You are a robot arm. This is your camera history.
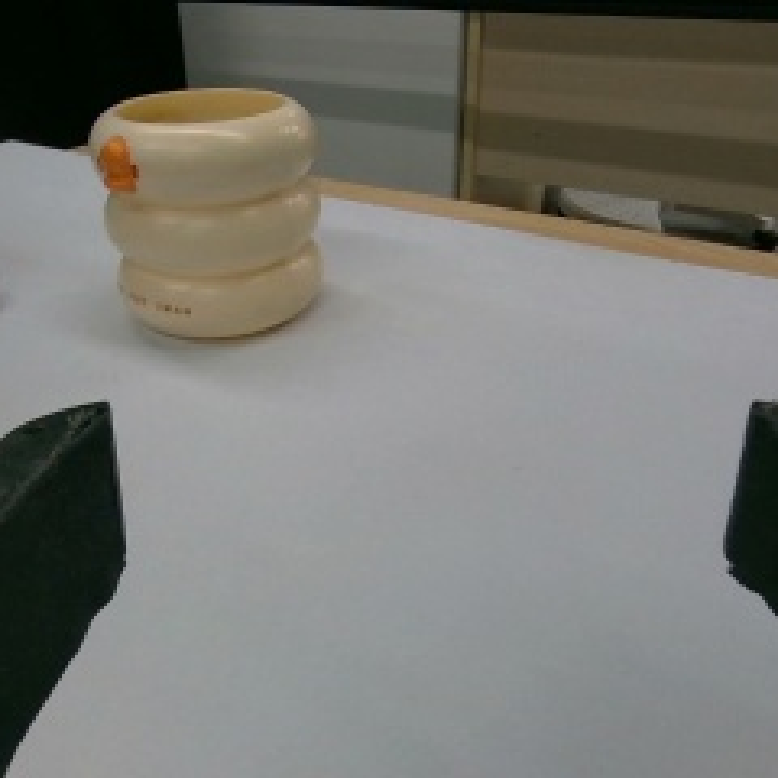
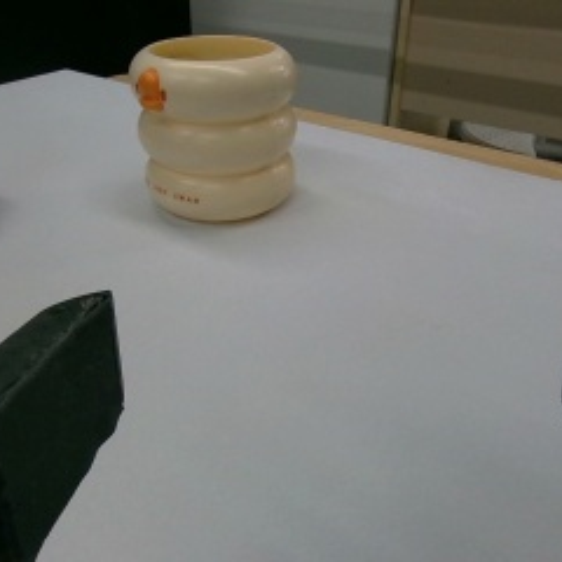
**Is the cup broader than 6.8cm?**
yes

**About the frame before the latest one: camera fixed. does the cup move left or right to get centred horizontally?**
right

